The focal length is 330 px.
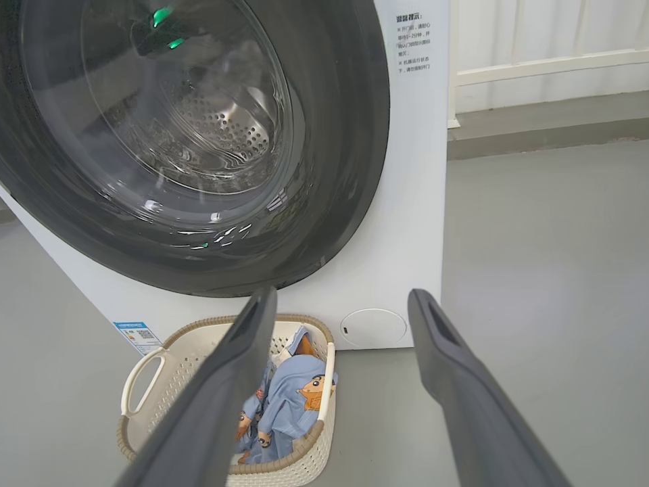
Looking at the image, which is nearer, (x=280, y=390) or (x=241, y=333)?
(x=241, y=333)

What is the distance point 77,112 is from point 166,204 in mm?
145

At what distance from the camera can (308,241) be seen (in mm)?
395

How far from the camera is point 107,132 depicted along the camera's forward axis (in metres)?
0.427

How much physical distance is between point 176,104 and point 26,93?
0.158 meters

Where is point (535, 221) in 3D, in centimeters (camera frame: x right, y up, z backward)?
(50.6, 5.2, -79.4)

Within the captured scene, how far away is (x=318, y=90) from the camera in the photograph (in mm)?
308

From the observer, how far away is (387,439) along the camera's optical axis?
48.0 centimetres

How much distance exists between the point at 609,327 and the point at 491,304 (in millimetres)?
184

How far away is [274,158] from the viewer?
16.03 inches

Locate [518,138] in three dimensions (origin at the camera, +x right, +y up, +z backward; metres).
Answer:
(0.618, 0.334, -1.057)

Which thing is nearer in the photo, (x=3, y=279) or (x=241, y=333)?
(x=241, y=333)

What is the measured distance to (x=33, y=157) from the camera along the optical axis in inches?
15.69

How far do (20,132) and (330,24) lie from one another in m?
0.377

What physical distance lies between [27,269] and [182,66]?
1149mm

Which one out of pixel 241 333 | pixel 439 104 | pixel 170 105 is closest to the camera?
pixel 241 333

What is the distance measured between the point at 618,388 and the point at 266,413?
0.496 meters

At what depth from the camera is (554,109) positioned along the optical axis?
3.685 ft

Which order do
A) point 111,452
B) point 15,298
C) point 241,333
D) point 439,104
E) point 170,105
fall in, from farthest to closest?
point 15,298
point 111,452
point 170,105
point 439,104
point 241,333

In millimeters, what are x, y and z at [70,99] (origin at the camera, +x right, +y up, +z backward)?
(-294, 166, -386)

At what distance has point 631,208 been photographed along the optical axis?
0.757 meters

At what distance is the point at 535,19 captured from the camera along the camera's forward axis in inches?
38.83

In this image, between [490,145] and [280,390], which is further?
[490,145]
